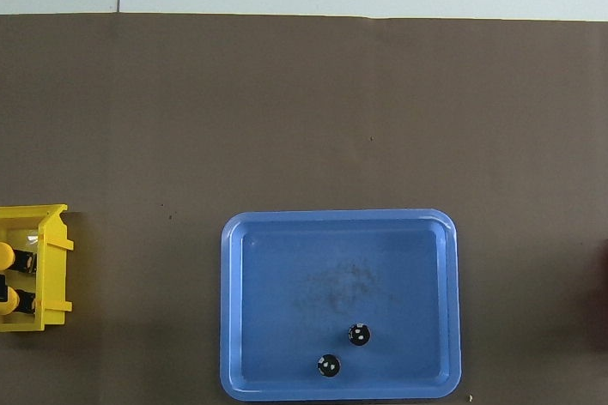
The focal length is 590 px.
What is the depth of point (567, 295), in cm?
84.8
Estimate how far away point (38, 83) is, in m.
0.886
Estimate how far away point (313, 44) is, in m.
0.889
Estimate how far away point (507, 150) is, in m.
0.877
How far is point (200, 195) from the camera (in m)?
0.874
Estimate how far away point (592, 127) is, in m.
0.881
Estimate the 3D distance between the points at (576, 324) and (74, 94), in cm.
81.7
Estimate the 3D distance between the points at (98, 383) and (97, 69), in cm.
46.7
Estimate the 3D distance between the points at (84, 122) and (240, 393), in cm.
46.8
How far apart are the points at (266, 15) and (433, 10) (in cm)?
25.6
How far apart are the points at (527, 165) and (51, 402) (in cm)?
77.0
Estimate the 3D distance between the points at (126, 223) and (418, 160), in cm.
43.8
